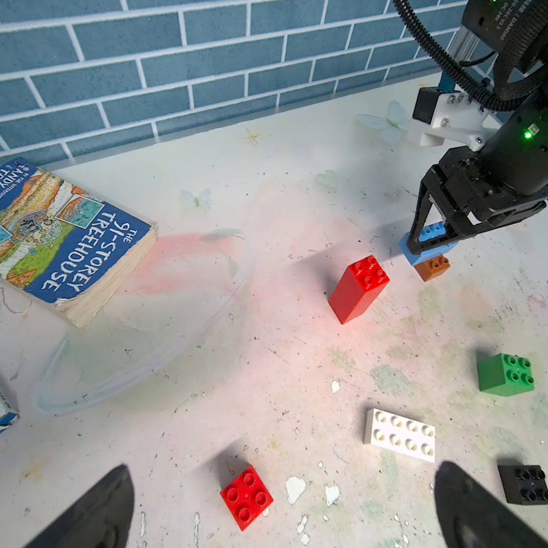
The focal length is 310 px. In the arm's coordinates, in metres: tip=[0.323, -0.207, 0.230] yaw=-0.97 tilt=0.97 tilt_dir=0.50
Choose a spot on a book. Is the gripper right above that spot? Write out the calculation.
Book: pixel (54, 240)
Where the gripper would land: (252, 469)
Gap right in the picture ≈ -0.219 m
Gap up in the picture ≈ 0.202 m
Picture right, in the arm's axes = (cos(yaw), sin(yaw)) = (cos(-0.97), sin(-0.97)) = (0.565, -0.825)
Picture up, in the arm's axes = (-sin(yaw), cos(yaw)) = (0.825, 0.565)
Move = gap right * picture right + gap up * picture up = -0.219 * (0.565, -0.825) + 0.202 * (0.825, 0.565) = (0.043, 0.295) m
Target = tip + move = (0.323, -0.207) + (0.043, 0.295) = (0.366, 0.088) m
Length of the move = sqrt(0.043^2 + 0.295^2) = 0.298 m
Lined up (within 0.02 m)? 0.298 >= 0.02, so no
